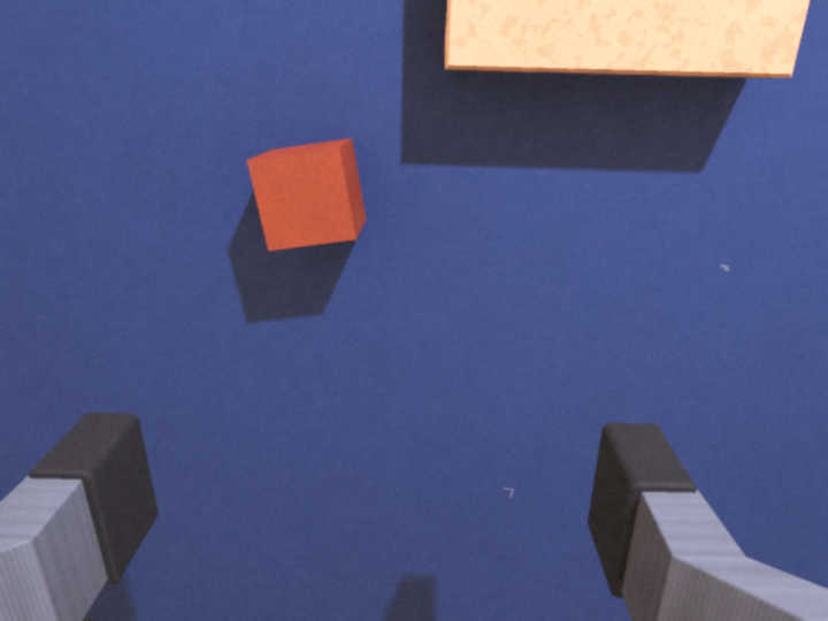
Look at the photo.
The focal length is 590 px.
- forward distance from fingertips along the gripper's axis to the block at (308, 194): 0.05 m.
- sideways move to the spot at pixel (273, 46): Left: 0.03 m.
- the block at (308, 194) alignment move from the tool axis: Left: 0.02 m, up: 0.04 m.
